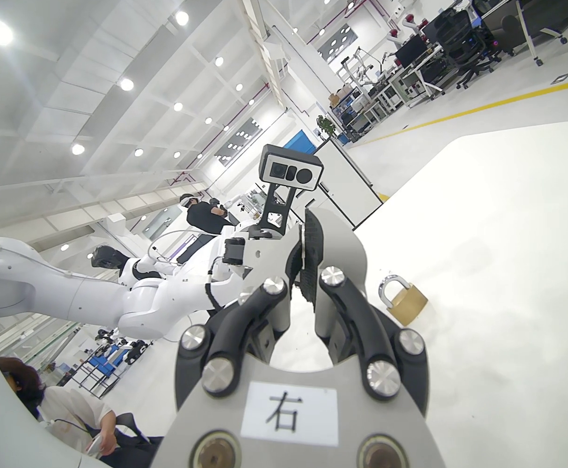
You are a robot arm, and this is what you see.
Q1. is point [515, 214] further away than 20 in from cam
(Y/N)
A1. N

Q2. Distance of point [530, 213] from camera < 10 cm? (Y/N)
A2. N

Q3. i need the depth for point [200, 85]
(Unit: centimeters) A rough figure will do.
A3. 429

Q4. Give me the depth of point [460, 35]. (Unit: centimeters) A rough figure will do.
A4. 274

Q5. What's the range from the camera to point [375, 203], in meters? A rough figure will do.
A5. 2.24

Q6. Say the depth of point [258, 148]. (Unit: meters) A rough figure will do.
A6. 5.62

